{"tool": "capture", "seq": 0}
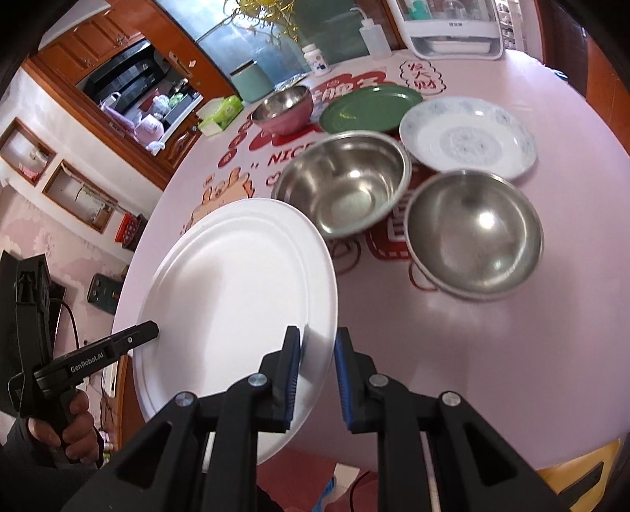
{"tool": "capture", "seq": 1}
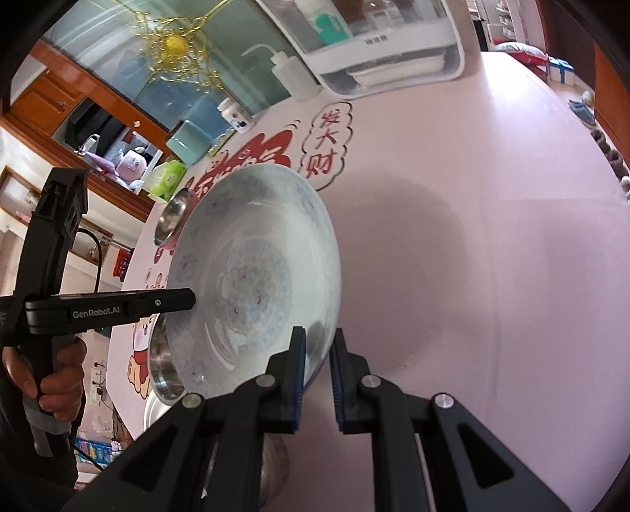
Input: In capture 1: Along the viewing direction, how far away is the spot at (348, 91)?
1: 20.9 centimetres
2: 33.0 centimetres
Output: 2: 33.0 centimetres
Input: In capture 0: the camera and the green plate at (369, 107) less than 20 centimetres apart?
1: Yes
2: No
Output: 2: No
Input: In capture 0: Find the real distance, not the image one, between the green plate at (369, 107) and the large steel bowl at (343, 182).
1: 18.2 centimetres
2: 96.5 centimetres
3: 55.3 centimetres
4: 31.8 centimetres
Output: 1: 18.2 centimetres
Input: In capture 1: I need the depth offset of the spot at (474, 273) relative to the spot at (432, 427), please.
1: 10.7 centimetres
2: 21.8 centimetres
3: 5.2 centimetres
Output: 1: 10.7 centimetres
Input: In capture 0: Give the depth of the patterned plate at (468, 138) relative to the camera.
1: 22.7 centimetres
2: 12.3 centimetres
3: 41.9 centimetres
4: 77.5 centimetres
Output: 1: 22.7 centimetres
